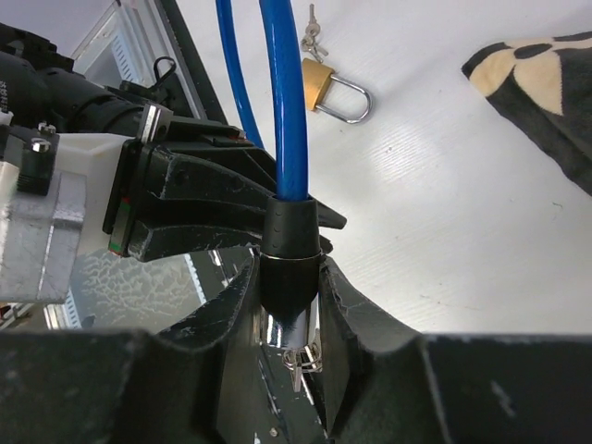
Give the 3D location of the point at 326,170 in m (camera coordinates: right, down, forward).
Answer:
(0.039, -0.068, 0.466)

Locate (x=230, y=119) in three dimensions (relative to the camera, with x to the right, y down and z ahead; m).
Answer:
(-0.098, -0.155, 0.542)

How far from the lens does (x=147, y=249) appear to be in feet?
0.564

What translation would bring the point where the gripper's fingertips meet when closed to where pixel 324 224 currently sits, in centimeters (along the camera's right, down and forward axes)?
(1.9, -1.6, 7.4)

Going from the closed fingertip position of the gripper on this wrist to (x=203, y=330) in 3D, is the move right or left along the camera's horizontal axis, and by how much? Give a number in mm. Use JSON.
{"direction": "left", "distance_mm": 18}

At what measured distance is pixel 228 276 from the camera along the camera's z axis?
21.41 inches

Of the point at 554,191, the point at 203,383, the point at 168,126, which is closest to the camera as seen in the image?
the point at 203,383

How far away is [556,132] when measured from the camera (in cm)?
31.1

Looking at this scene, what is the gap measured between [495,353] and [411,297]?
40.7cm

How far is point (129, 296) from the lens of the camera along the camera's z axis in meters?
0.655

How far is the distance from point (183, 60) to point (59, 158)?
1.707 feet

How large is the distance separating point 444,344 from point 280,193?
10.4 centimetres

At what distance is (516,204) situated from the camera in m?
0.364

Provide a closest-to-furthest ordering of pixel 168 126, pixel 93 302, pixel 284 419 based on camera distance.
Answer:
pixel 168 126 → pixel 284 419 → pixel 93 302

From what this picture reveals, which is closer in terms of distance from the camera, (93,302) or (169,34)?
(169,34)

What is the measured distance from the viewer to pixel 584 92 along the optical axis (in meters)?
0.266

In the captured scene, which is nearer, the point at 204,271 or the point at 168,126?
the point at 168,126

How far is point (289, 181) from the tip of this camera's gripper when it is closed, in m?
0.036

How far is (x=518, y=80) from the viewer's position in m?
0.323

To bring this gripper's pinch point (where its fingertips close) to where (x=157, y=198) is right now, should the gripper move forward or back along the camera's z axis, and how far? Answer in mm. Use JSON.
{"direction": "forward", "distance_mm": 25}

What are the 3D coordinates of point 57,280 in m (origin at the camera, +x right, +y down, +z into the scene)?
(-0.085, 0.020, 0.127)

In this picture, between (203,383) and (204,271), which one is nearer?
(203,383)

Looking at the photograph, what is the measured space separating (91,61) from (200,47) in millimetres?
286

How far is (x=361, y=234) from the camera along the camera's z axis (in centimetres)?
44.5

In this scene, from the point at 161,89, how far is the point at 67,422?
0.647 metres

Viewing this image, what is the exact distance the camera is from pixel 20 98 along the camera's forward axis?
17.3cm
